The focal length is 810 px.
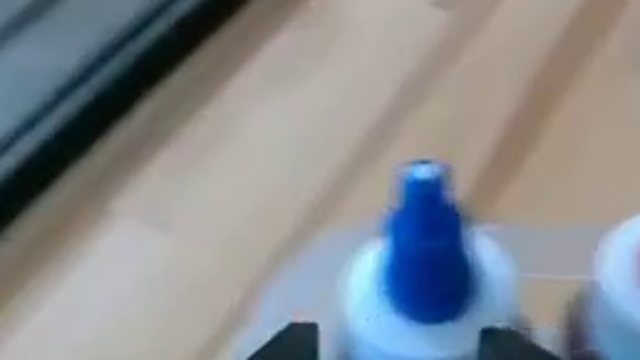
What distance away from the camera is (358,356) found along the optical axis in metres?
0.124

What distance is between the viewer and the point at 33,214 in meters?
0.282

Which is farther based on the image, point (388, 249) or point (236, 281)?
point (236, 281)

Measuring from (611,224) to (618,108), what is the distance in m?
0.054

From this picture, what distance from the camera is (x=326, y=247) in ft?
0.843

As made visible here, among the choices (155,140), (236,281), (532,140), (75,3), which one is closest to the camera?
(236,281)

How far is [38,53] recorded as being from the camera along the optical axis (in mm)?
1772

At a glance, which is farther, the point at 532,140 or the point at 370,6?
the point at 370,6

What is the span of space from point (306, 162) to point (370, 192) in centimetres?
2.8

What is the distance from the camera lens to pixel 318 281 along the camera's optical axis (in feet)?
0.815

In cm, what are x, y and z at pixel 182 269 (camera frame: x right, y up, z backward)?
(-4.4, -2.9, -25.8)

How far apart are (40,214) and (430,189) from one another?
207mm

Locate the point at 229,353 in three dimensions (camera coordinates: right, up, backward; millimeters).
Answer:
(-27, -51, -235)

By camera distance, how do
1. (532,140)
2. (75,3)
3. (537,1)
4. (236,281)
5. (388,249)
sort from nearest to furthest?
(388,249), (236,281), (532,140), (537,1), (75,3)

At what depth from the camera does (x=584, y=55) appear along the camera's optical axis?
303 mm

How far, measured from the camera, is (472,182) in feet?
0.879

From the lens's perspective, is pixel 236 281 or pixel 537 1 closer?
pixel 236 281

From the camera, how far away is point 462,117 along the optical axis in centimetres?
28.8

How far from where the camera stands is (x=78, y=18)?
1.843 m

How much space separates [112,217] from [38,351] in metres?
0.054

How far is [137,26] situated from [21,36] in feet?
5.370

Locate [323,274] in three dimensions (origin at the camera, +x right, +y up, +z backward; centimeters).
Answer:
(0.1, -3.0, -25.0)

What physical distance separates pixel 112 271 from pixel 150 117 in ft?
0.234
